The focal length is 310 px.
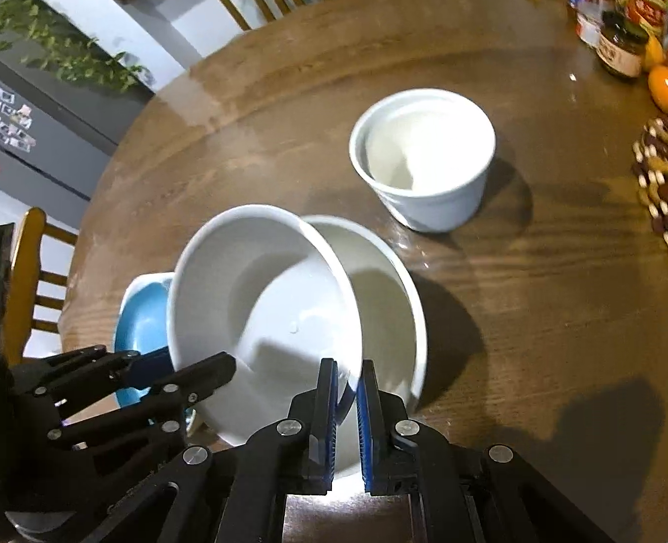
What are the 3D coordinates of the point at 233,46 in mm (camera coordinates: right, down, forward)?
(-202, -449, 463)

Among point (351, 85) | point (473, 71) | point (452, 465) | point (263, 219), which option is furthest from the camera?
point (351, 85)

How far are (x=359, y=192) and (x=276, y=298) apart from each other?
11.1 centimetres

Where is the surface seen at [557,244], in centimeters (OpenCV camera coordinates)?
(14.6, -2.0, 16.2)

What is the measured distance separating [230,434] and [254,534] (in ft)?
0.356

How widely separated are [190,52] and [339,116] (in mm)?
1396

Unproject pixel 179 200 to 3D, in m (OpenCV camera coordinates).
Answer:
(-0.184, -0.086, 0.327)

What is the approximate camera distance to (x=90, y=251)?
421 mm

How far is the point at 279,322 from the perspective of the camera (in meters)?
0.168

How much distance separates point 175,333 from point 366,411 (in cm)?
11.5

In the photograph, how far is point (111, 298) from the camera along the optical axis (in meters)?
0.336

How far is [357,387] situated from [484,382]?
3.81 inches

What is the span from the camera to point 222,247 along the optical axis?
0.504ft

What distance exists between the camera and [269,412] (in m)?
0.153

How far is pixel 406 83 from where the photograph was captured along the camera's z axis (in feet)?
0.834

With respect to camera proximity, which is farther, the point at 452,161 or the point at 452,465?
the point at 452,161

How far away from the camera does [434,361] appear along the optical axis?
172 millimetres

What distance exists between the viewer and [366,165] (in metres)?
0.171

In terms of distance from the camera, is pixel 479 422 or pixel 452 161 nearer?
pixel 479 422

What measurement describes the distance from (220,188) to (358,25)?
30.0cm

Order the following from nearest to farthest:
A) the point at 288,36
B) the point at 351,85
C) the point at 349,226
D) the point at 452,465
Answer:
1. the point at 452,465
2. the point at 349,226
3. the point at 351,85
4. the point at 288,36

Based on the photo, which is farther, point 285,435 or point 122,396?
point 122,396

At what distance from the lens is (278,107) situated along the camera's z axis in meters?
0.312
